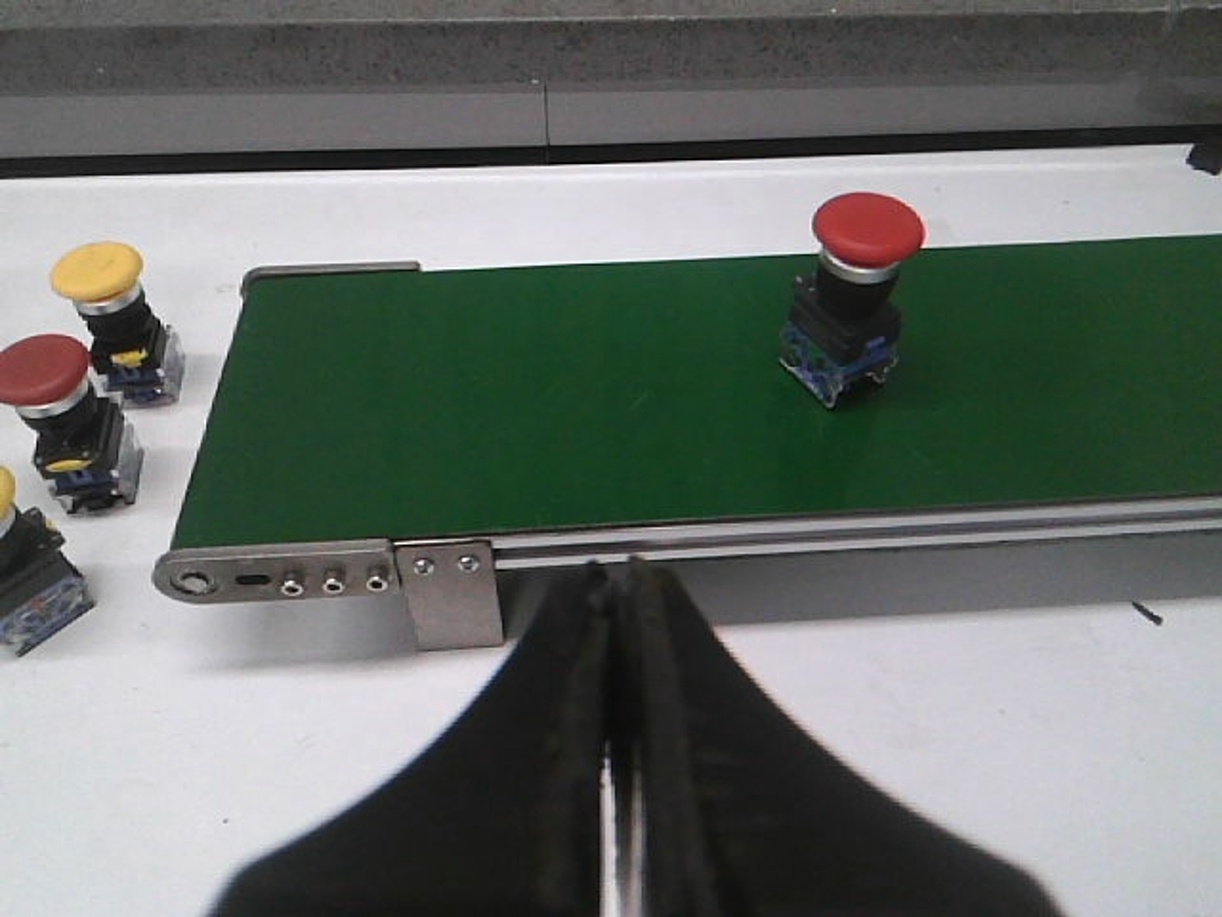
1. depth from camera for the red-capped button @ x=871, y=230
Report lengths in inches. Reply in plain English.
From where the picture was taken, the red-capped button @ x=871, y=230 is about 12.7 inches away.
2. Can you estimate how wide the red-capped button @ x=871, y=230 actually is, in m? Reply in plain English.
Width-wise, the red-capped button @ x=871, y=230 comes in at 0.037 meters.
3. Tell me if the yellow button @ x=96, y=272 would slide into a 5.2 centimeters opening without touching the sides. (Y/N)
Y
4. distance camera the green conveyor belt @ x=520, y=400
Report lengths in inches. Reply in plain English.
The camera sees the green conveyor belt @ x=520, y=400 at a depth of 14.5 inches.
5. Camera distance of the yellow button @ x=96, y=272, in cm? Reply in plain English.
The yellow button @ x=96, y=272 lies at roughly 41.1 centimeters from the camera.
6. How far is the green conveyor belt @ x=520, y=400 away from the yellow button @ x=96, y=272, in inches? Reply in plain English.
Measured in 3D, the distance from the green conveyor belt @ x=520, y=400 to the yellow button @ x=96, y=272 is 7.9 inches.
